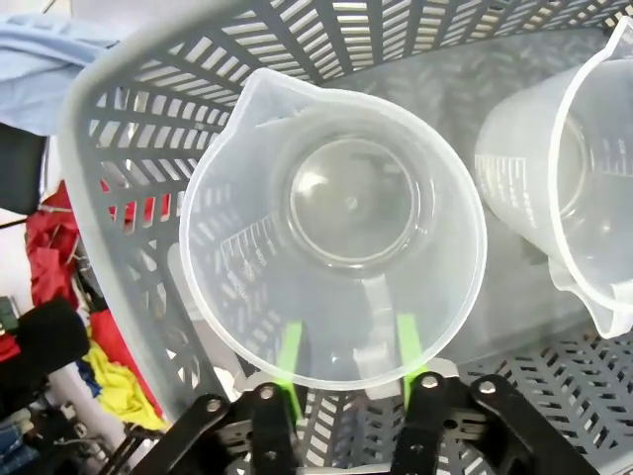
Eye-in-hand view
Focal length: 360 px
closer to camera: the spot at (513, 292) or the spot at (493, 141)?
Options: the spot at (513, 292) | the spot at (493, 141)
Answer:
the spot at (493, 141)
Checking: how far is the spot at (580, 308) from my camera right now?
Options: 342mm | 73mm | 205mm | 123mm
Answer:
205mm
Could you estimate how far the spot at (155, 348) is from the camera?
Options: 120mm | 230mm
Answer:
120mm
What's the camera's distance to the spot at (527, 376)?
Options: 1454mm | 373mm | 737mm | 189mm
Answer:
189mm
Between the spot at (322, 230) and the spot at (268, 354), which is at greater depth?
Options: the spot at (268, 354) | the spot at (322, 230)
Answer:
the spot at (322, 230)
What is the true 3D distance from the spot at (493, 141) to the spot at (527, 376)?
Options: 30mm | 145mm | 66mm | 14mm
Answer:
145mm
